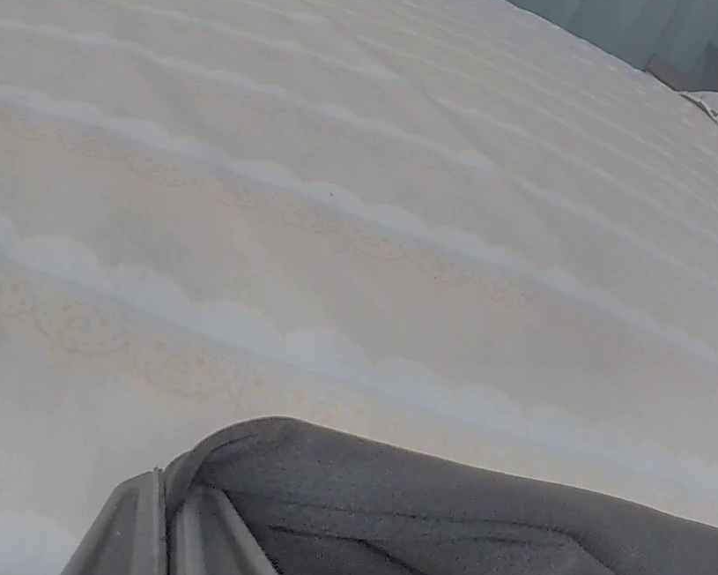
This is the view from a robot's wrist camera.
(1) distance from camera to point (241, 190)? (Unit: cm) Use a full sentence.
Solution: From where the picture was taken, point (241, 190) is about 16.4 centimeters away.
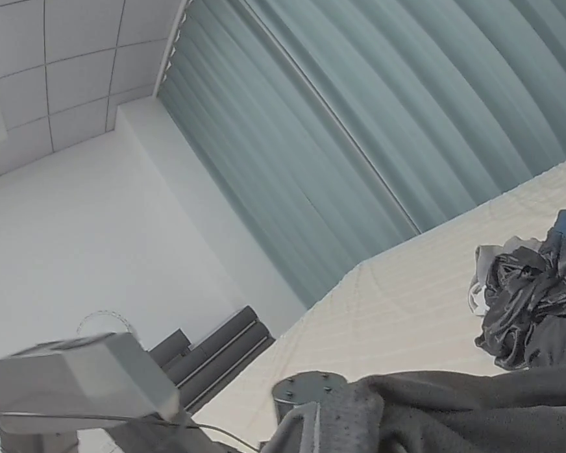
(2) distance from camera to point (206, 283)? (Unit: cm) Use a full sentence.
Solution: From where the picture was taken, point (206, 283) is about 336.3 centimeters away.
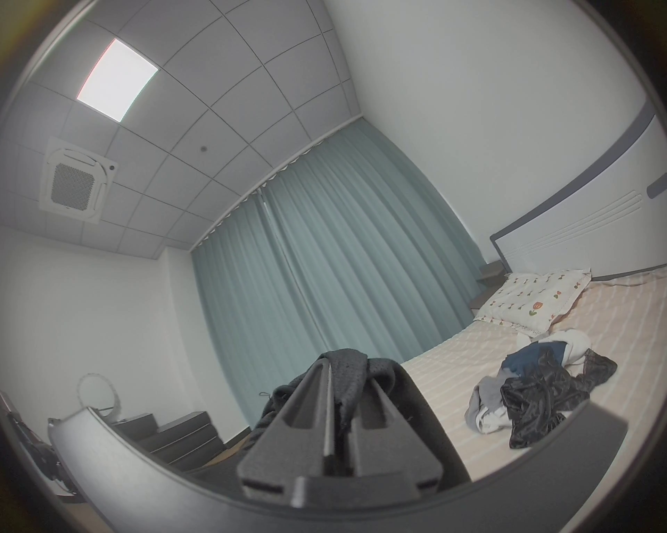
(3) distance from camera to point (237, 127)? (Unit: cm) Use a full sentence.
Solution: From where the picture was taken, point (237, 127) is about 139.9 centimeters away.
